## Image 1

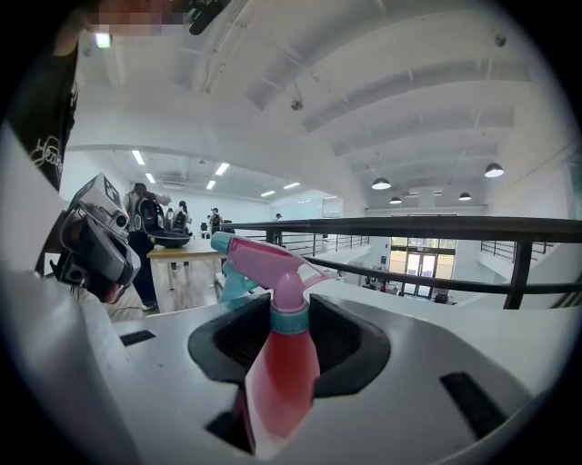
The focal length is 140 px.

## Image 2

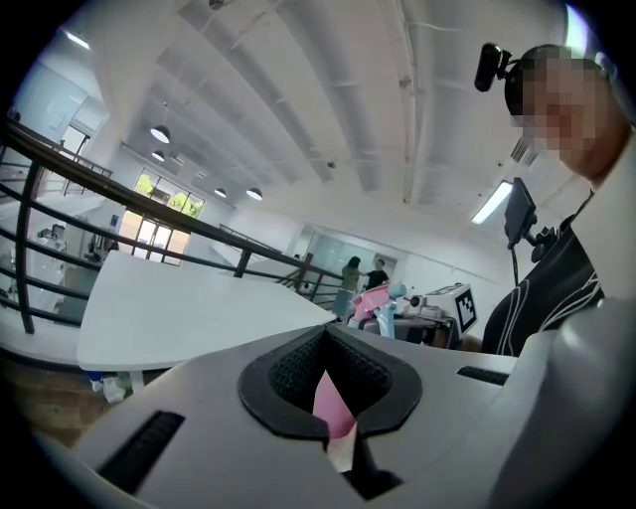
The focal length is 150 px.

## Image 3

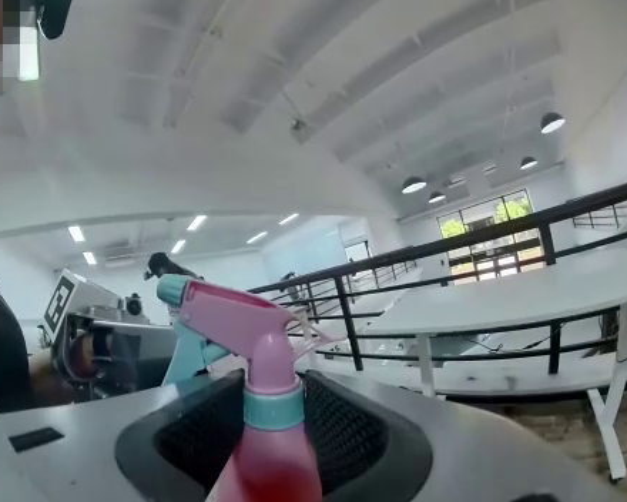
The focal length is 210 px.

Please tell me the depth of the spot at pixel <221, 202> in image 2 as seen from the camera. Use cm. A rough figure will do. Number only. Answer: 657
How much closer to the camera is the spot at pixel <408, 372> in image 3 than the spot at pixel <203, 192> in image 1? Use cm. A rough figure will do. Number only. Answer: 497
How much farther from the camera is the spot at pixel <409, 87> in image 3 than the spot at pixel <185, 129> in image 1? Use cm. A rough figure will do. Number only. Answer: 184
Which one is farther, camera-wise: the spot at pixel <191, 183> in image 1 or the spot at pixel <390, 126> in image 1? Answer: spot at pixel <191, 183> in image 1
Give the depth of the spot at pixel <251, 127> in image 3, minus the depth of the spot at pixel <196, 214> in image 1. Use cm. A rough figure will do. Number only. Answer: -293
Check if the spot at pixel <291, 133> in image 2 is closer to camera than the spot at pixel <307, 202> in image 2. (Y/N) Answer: Y
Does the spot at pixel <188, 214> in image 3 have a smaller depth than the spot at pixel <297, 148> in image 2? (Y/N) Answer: Y
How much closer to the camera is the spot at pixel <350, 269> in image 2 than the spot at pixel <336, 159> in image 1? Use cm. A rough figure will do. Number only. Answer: 122
